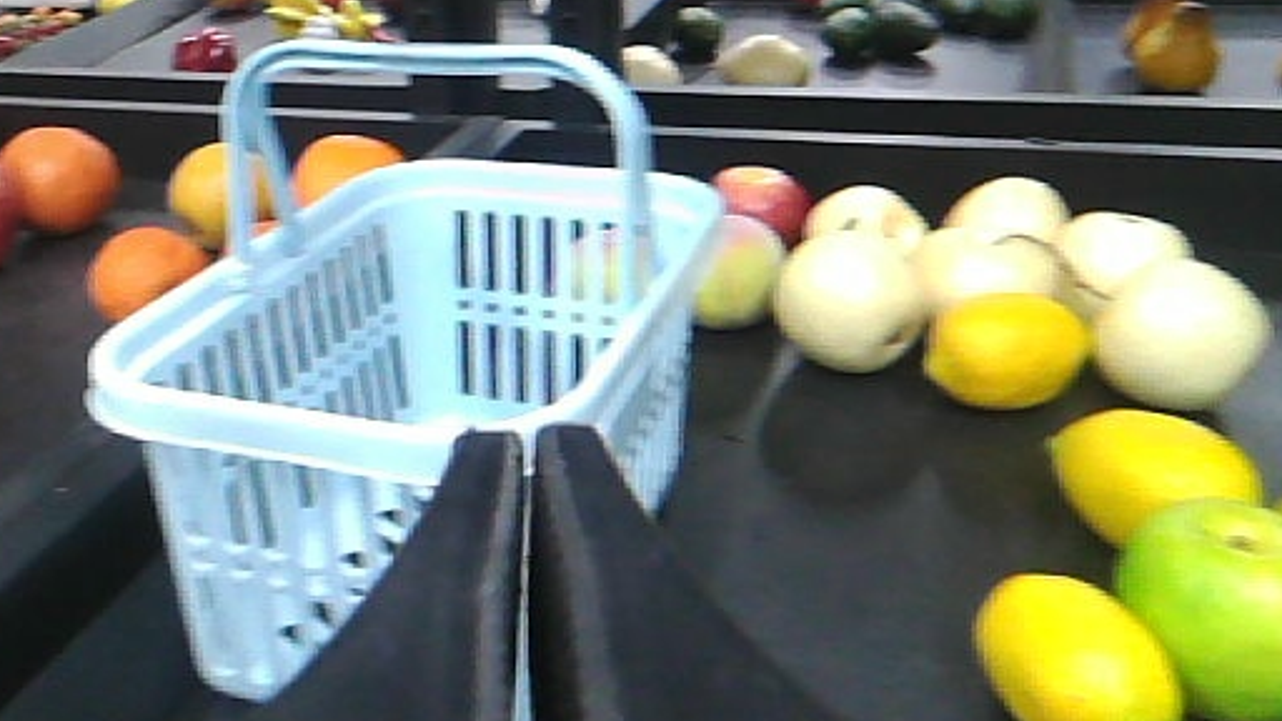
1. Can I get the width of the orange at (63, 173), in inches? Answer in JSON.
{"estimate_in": 3.2}
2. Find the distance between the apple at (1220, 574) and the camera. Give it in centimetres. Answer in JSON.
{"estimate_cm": 45.1}
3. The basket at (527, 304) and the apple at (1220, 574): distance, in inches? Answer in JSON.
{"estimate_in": 13.2}
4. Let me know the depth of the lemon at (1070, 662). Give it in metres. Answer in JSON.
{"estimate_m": 0.440}
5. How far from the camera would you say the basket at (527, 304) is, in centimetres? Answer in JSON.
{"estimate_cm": 66.1}
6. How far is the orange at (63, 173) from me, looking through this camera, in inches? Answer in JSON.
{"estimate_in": 39.4}
